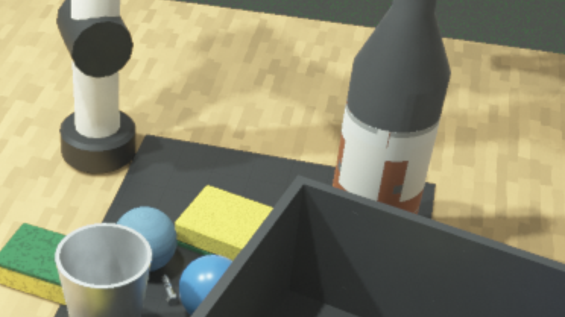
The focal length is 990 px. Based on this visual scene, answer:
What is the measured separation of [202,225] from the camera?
88.0 centimetres

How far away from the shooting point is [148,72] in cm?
113.1

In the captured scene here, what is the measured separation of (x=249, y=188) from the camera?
38.29 inches

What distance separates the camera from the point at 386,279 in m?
0.808
